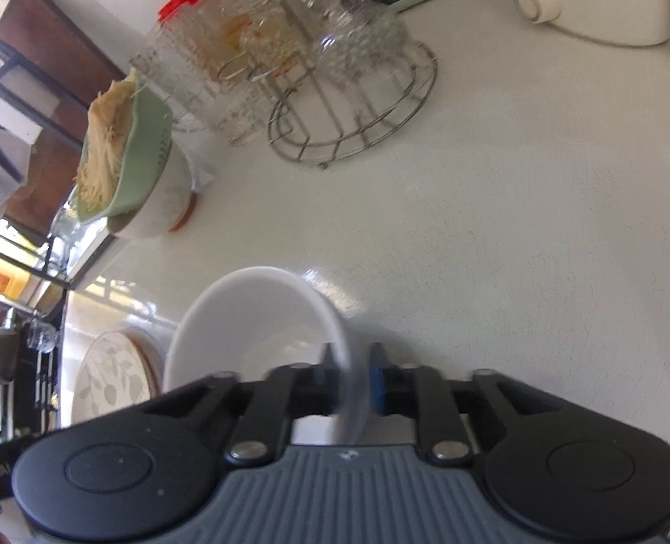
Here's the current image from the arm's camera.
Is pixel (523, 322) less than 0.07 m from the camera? no
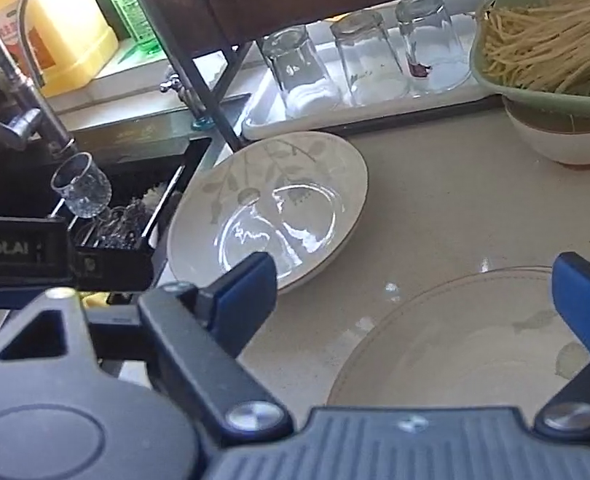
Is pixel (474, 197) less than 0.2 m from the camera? no
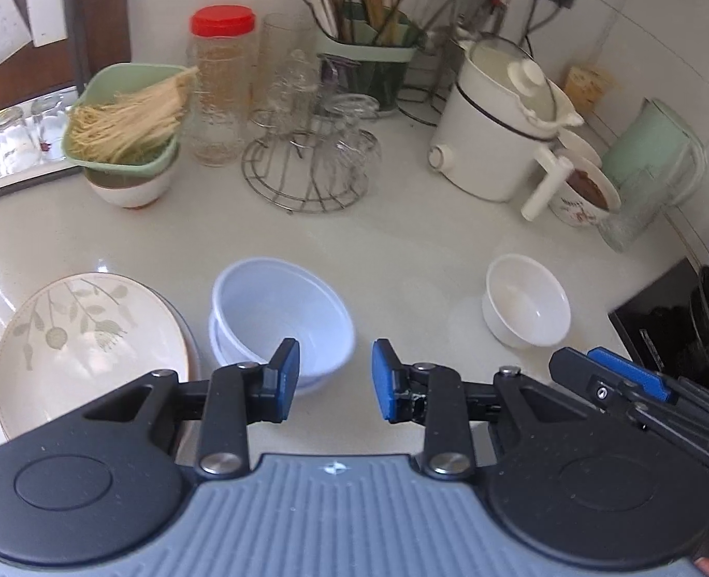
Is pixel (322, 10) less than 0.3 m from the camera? no
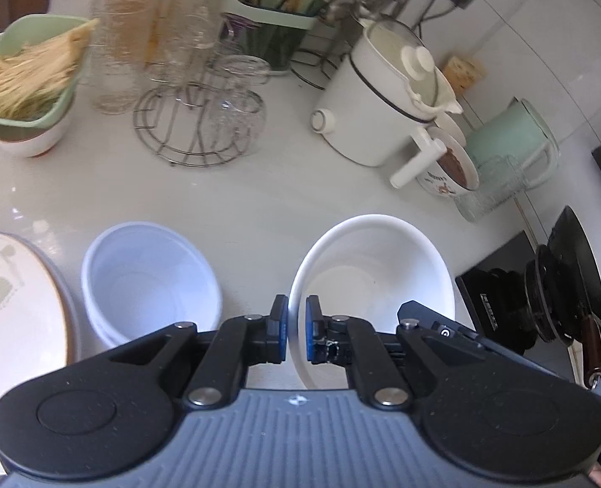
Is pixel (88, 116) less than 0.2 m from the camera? no
